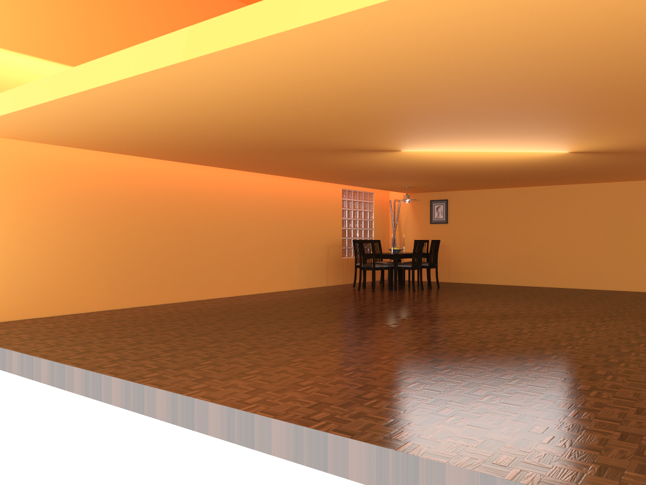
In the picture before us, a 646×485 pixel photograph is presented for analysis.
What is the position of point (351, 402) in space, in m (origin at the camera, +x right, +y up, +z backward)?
(0.14, -0.79, -2.75)

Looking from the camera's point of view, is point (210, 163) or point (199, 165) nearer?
point (210, 163)

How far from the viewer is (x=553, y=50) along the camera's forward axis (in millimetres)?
2698

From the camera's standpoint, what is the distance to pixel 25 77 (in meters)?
5.61

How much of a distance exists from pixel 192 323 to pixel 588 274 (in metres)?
6.70

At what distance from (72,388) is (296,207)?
5.78m

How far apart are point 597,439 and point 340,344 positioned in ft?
7.41

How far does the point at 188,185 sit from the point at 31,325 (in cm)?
271

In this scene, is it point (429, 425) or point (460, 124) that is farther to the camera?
point (460, 124)

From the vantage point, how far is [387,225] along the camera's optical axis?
11250mm

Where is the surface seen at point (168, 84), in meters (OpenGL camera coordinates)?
(-0.91, 0.93, -3.30)

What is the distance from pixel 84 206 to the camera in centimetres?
612

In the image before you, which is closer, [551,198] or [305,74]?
[305,74]

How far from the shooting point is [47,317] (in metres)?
5.77

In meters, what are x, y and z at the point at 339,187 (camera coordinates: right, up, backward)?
(0.29, 0.98, -9.92)

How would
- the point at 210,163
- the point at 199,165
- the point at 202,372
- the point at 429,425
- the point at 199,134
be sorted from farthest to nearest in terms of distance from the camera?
the point at 199,165, the point at 210,163, the point at 199,134, the point at 202,372, the point at 429,425

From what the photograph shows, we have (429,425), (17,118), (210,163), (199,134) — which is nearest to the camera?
(429,425)

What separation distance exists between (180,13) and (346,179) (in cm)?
323

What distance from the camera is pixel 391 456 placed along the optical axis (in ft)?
7.01

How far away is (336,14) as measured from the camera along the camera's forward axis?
7.50ft

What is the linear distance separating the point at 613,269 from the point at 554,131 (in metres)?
5.10

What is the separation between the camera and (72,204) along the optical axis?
6002 millimetres

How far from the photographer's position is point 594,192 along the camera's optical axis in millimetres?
9030
